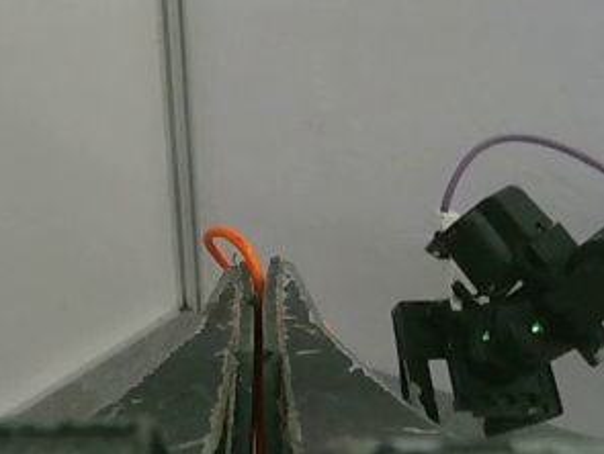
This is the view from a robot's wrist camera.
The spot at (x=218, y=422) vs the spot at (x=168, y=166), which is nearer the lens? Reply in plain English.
The spot at (x=218, y=422) is the nearer one.

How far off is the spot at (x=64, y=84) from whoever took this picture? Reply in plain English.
91.3 centimetres.

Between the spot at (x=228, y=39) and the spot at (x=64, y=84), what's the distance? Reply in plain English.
Best guess: 21.5 centimetres.

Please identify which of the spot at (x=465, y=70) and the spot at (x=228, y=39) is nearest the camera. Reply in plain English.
The spot at (x=465, y=70) is in front.

